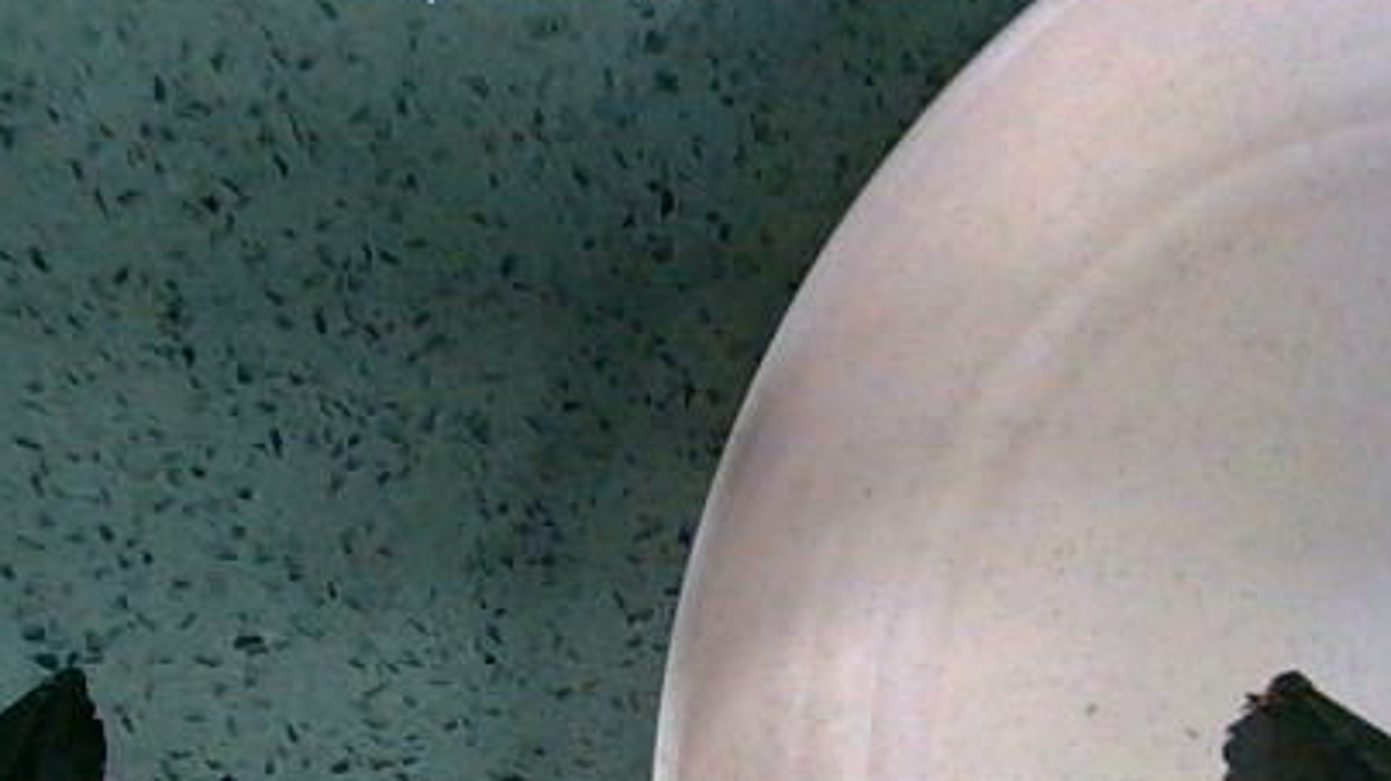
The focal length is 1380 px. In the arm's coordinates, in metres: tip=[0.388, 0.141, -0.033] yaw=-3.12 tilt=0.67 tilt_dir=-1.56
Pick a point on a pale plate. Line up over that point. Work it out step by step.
Pale plate: pixel (1210, 362)
Spot straight below the gripper: (602, 695)
Error right in the picture ≈ 0.072 m
Error up in the picture ≈ 0.040 m
Picture right, in the arm's axes = (cos(yaw), sin(yaw)) = (cos(-3.12), sin(-3.12)) = (-1.000, -0.022)
Picture up, in the arm's axes = (-sin(yaw), cos(yaw)) = (0.022, -1.000)
Move = error right · picture right + error up · picture up = 0.072 · (-1.000, -0.022) + 0.040 · (0.022, -1.000) = (-0.071, -0.042) m
Target = tip + move = (0.388, 0.141) + (-0.071, -0.042) = (0.317, 0.099) m
Distance to move = √((-0.071)² + (-0.042)²) = 0.082 m
Lined up before the move (within 0.02 m)? 0.082 ≥ 0.02, so no
